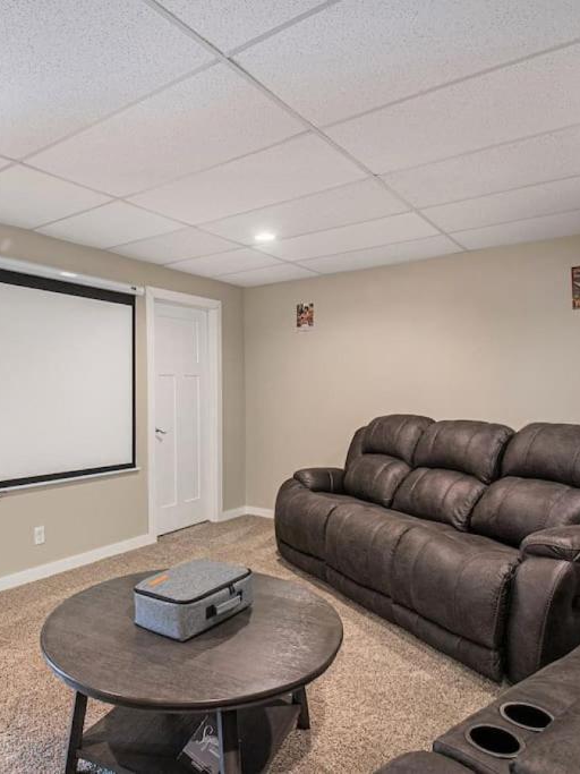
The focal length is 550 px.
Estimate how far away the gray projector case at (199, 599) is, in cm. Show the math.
Edges: (133, 617), (252, 575)
Physical size ≈ 41.3 cm
Size in the image = √((252 − 133)² + (617 − 575)²) = 126 px
Distance from the camera = focal length × physical size ÷ size in the image = 550 × 41.3 ÷ 126 = 180.3 cm
